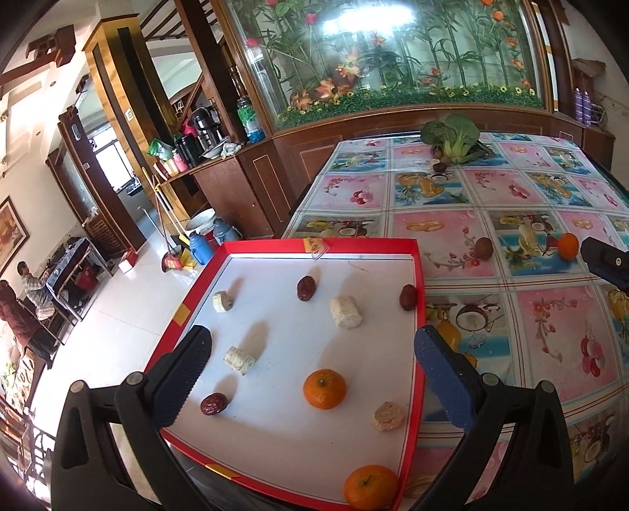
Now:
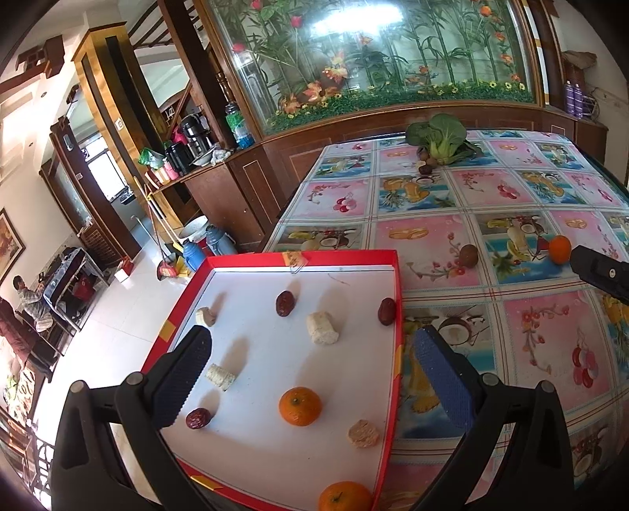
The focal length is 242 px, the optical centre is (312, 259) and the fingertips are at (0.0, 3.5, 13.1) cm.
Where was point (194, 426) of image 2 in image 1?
[209, 412]
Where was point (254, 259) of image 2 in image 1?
[273, 245]
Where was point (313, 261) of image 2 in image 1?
[334, 248]
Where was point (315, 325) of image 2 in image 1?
[339, 307]
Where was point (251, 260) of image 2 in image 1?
[270, 246]
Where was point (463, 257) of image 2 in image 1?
[478, 249]
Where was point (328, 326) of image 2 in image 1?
[353, 309]
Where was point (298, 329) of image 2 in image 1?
[321, 313]
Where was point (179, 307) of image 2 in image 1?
[194, 292]
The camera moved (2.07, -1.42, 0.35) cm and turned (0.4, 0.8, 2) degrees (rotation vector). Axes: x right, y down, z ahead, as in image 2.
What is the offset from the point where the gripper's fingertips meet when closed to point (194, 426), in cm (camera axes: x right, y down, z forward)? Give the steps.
Same point in image 1: (209, 412)
Lens distortion: too large to triangulate
Estimated depth ≈ 16.3 cm
Right of the camera ≈ -10.9 cm
Down from the camera ≈ 15.4 cm
Offset = (right, down, depth) - fingertips = (-10.9, 15.4, 16.3) - (0.0, 3.5, 13.1) = (-10.9, 11.9, 3.2) cm
Would the fingertips close on that exact spot? no
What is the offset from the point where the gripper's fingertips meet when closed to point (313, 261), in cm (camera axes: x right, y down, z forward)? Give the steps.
Same point in image 1: (334, 248)
Lens distortion: small
Without the rotation = (334, 248) rotated by (-0.4, -0.8, -2) degrees = (330, 249)
Shift in x = 330 - 313 = 17 px
Pixels from centre = 330 - 312 = 18 px
Depth = (focal length · move right - pixels from centre · move ahead) / shift = (242 · 2.07 - 18 · 0.35) / 17 = (500.94 - 6.3) / 17 = 494.64 / 17 = 29.1 cm
Right of the camera = (x - centre x) · depth / focal length = (313 - 312) · 29.1 / 242 = 0.1 cm
Down from the camera = (y - centre y) · depth / focal length = (261 - 259) · 29.1 / 242 = 0.2 cm
Offset = (right, down, depth) - fingertips = (0.1, 0.2, 29.1) - (0.0, 3.5, 13.1) = (0.1, -3.3, 16.0) cm
Would the fingertips close on that exact spot? no
